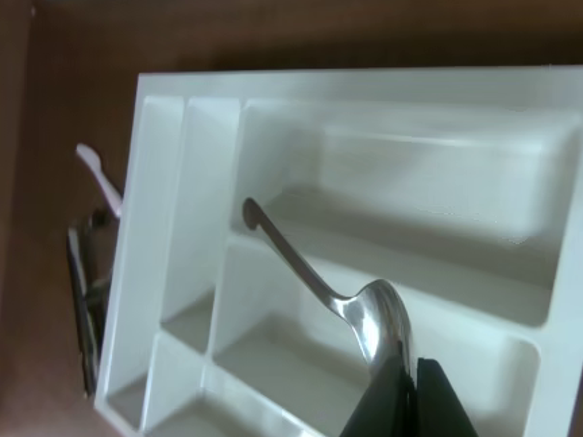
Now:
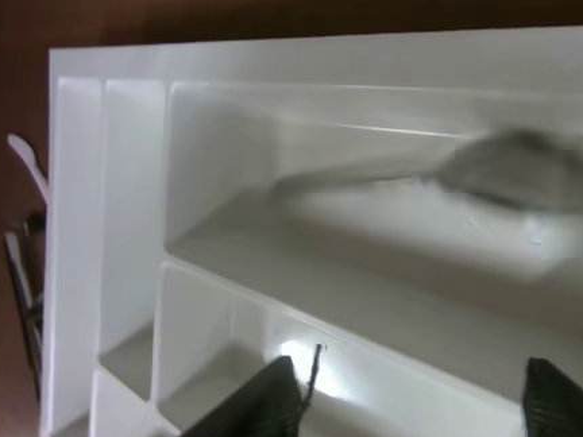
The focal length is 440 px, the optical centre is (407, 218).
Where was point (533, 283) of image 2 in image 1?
[514, 252]
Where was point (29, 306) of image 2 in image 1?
[83, 294]
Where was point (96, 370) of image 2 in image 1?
[157, 333]
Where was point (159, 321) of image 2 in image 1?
[220, 287]
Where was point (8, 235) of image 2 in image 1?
[70, 230]
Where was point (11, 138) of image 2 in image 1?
[80, 147]
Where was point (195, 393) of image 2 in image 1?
[242, 349]
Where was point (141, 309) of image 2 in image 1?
[199, 283]
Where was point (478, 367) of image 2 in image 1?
[469, 302]
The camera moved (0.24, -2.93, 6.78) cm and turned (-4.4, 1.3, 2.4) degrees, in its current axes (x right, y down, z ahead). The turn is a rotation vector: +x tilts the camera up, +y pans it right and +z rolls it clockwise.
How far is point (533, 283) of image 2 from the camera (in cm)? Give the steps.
In image 1: (514, 252)
Lens distortion: small
Corrected for the turn = (514, 252) rotated by (4.4, -1.3, -2.4) degrees = (504, 214)
Shift in y = 214 - 283 = -69 px
Pixels from centre = 214 - 218 = -4 px
Depth = (focal length × move down - pixels from centre × move ahead) / shift = (440 × (-2.93) - (-4) × 6.78) / (-69) = (-1289.2 - (-27.12)) / (-69) = -1262.08 / (-69) = 18.3 cm
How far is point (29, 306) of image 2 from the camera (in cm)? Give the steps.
In image 1: (83, 294)
Lens distortion: too large to triangulate
Estimated depth ≈ 49.1 cm
